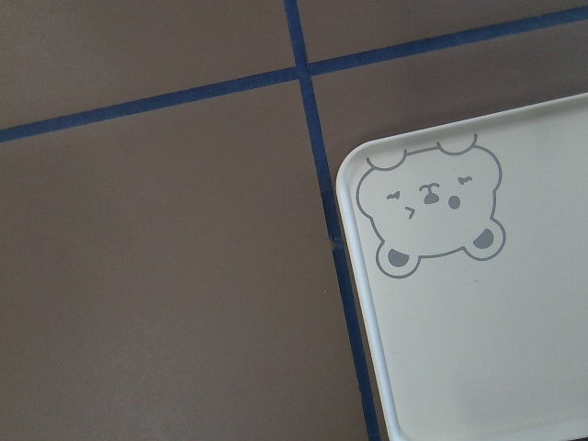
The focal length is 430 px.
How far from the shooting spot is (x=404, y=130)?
0.329m

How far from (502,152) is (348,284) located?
15.6 centimetres

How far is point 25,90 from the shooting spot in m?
0.332

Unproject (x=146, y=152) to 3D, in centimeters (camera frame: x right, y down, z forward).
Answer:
(-11.6, -5.6, 33.5)

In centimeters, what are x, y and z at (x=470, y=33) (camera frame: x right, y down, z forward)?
(13.3, -14.3, 32.1)

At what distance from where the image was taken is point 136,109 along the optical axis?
0.332 meters

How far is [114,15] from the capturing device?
1.064 feet

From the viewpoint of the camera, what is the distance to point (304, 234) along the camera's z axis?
1.110 ft

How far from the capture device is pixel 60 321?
35.0 centimetres

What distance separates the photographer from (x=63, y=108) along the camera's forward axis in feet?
1.091

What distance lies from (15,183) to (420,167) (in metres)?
0.320

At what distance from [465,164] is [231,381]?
25.5cm

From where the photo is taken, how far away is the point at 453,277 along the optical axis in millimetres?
338

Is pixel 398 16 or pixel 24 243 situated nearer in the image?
pixel 398 16

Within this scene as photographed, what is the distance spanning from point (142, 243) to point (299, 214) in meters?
0.128

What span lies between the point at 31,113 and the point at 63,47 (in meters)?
0.057

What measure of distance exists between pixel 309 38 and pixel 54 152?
0.217 meters

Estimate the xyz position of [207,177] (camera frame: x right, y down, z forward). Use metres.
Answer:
(-0.069, -0.036, 0.336)

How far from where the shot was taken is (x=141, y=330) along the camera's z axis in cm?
34.9
